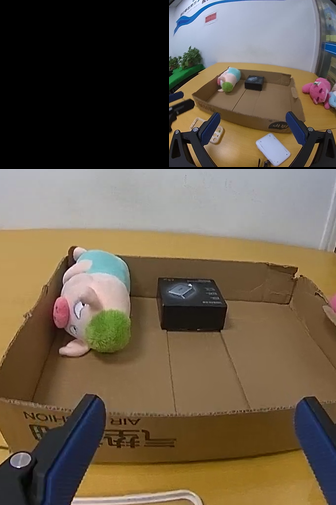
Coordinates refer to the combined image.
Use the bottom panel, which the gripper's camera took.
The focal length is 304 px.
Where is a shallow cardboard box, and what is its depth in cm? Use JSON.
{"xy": [148, 430], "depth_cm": 23.2}
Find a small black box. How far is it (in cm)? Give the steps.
Location: (193, 303)
Endpoints: (158, 304), (227, 306)
Span in the image = √((227 − 158)² + (306 − 304)²) = 69 px
Actual span ≈ 10.4 cm
Depth = focal length × actual span ÷ span in the image = 304 × 10.4 ÷ 69 = 45.8 cm
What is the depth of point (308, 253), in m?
1.00
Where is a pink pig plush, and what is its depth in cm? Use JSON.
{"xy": [94, 309], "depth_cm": 35.0}
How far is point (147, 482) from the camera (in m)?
0.25
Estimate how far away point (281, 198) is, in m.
0.97
